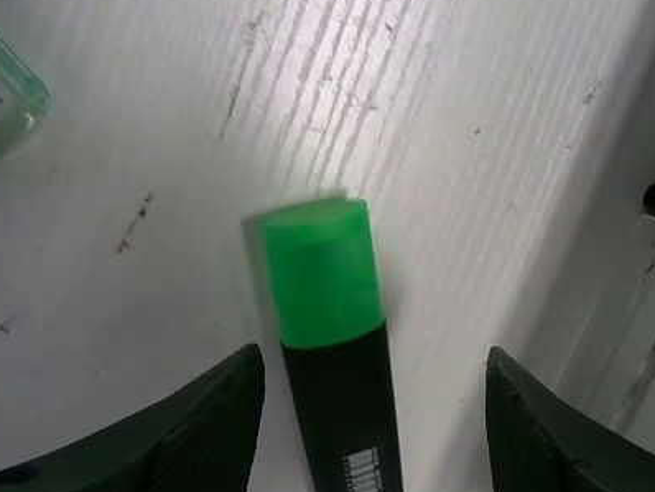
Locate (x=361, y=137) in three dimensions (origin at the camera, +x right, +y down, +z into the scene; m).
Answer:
(0.009, -0.027, 0.162)

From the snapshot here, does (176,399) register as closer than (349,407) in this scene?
Yes

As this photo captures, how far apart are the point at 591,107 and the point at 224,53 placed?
10.0 centimetres

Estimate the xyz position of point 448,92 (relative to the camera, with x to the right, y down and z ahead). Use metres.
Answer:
(0.031, -0.039, 0.165)

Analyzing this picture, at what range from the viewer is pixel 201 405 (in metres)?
0.11

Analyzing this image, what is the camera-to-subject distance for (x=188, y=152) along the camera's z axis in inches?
6.05

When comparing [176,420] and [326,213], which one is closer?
[176,420]

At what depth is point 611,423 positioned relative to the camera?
0.19m

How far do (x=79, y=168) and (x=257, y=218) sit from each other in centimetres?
4.0

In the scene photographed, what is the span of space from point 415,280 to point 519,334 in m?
0.04

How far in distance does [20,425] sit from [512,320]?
13.4 centimetres

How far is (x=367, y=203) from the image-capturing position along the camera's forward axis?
0.17m

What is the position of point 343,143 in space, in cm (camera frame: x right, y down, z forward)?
(0.4, -2.5, 16.2)

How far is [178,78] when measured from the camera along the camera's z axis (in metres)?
0.15

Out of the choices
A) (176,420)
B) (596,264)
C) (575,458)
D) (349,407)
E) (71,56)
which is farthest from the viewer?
(596,264)

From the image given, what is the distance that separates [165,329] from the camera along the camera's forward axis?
163 mm

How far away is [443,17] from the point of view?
6.29 inches

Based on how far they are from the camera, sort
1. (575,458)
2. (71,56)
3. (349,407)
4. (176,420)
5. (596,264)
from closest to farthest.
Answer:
(575,458)
(176,420)
(71,56)
(349,407)
(596,264)

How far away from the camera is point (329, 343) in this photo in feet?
0.52

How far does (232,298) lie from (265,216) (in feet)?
0.07

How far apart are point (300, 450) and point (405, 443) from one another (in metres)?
0.03

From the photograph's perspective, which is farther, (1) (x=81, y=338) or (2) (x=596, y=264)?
(2) (x=596, y=264)

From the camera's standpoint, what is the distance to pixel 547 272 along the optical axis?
18.7 cm
